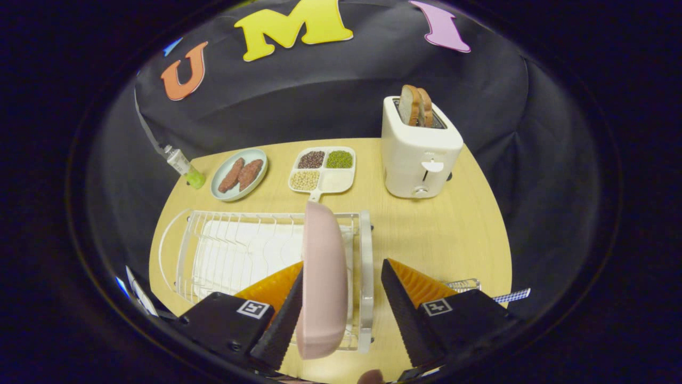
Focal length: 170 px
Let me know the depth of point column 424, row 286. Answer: around 9.3cm
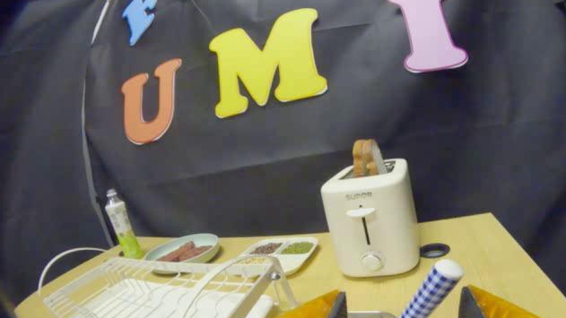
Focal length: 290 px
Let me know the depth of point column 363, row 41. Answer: around 68.7cm
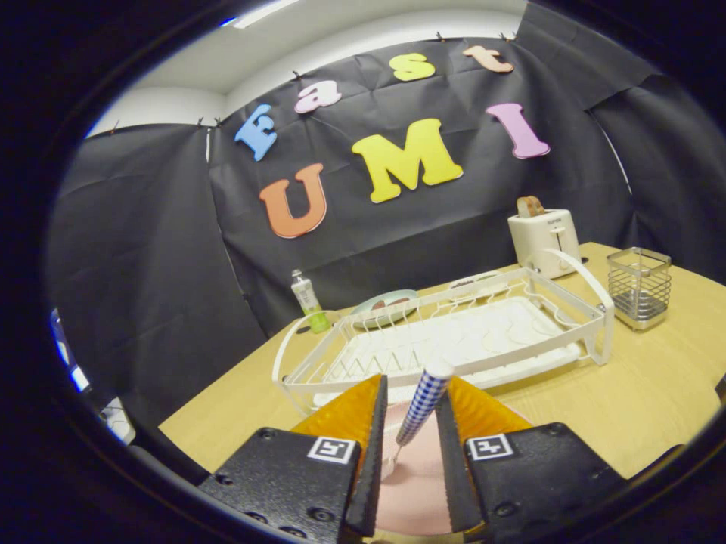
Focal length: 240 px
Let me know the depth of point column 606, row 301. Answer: around 14.4cm
